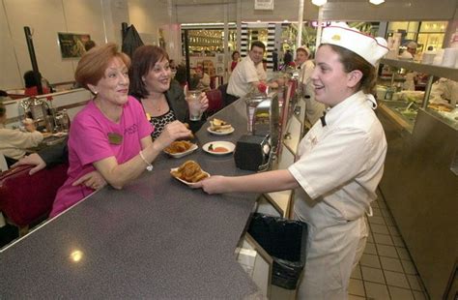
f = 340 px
* **the white saucer near x=219, y=144 camera depth (meters):** 1.85
* **d(the white chef hat near x=356, y=42, the black trash bin near x=281, y=247) (meters):** 0.94
* **the black trash bin observed depth (meters):** 1.58
* **measured depth of the plate of food on counter near x=188, y=173 (meters):** 1.44
* **d(the white saucer near x=219, y=144, the plate of food on counter near x=188, y=173) (meters):** 0.45
* **the white chef hat near x=356, y=42 camera depth (meters):** 1.27
